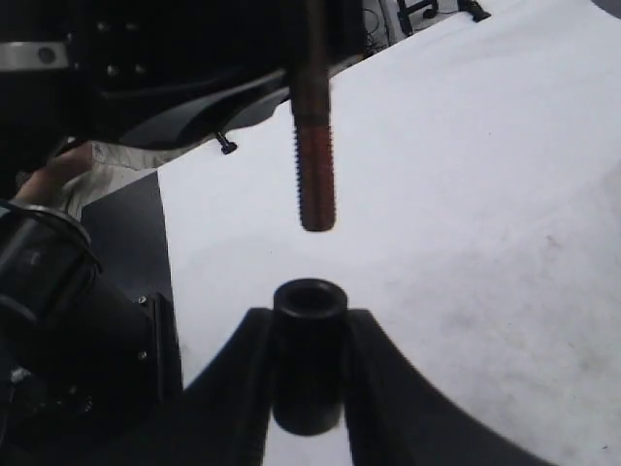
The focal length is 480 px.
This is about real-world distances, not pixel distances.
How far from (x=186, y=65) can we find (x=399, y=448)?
4.18 inches

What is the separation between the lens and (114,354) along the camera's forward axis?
42.8 cm

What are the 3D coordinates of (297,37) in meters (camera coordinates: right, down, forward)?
(-0.003, -0.036, 0.098)

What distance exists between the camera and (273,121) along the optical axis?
683mm

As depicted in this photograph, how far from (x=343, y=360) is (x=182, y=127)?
0.081 metres

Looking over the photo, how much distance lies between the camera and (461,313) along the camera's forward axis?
36.9 cm

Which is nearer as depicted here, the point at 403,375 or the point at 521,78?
the point at 403,375

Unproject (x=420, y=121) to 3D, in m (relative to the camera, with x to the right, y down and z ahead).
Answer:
(0.128, -0.106, 0.560)

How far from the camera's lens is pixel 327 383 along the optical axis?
0.109 metres

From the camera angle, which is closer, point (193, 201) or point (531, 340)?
point (531, 340)

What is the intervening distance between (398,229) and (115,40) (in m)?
0.354

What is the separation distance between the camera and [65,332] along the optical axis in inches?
15.40

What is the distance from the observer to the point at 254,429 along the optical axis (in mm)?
83

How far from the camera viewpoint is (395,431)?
0.068 meters

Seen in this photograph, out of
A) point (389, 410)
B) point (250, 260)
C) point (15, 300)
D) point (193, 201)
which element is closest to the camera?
point (389, 410)

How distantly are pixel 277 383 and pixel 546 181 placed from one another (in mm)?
394

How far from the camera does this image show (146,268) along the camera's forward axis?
552 millimetres
